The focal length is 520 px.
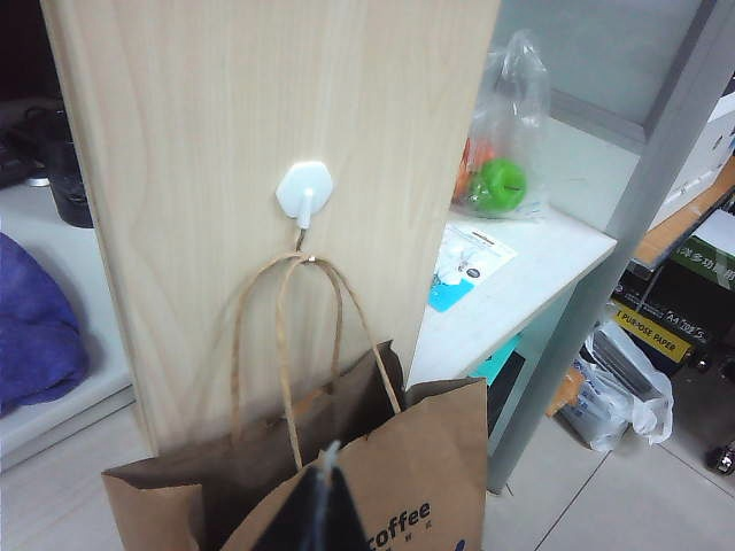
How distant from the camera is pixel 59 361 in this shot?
0.375m

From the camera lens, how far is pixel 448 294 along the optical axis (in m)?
0.631

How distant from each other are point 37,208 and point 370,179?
451mm

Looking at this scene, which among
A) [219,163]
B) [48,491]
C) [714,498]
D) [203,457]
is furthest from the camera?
[714,498]

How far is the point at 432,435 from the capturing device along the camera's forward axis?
340 millimetres

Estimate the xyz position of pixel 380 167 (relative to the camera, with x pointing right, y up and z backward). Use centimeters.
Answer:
(0.2, 6.0, -28.4)

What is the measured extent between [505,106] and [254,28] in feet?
1.819

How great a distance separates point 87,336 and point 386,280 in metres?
0.269

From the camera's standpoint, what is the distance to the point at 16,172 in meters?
0.570

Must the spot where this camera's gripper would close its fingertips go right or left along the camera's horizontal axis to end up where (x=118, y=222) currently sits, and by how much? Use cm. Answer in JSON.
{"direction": "left", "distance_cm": 9.6}

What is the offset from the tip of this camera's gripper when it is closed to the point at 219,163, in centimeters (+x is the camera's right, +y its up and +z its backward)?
(-5.8, 8.6, -12.8)

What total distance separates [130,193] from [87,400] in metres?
0.260

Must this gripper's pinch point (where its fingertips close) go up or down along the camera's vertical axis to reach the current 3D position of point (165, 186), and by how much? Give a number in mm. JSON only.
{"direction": "up", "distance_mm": 75}

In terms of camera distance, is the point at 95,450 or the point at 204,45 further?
the point at 95,450

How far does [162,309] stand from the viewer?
25.2 cm

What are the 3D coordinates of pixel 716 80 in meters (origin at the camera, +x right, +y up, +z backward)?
(0.416, 0.241, -0.641)

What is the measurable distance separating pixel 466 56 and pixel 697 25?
0.534 meters

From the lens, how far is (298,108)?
0.231 m

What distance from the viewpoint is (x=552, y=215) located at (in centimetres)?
82.0

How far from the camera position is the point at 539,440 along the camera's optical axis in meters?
1.373

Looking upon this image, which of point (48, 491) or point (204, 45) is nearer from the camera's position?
point (204, 45)

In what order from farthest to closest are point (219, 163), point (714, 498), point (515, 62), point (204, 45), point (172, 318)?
point (714, 498)
point (515, 62)
point (172, 318)
point (219, 163)
point (204, 45)

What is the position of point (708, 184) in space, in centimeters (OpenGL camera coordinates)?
(67.0, 18.8, -106.2)

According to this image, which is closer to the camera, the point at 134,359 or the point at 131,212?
the point at 131,212

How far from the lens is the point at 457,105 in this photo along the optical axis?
11.44 inches

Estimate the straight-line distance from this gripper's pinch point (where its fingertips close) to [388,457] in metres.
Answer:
0.241

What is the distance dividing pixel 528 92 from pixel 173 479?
63.6cm
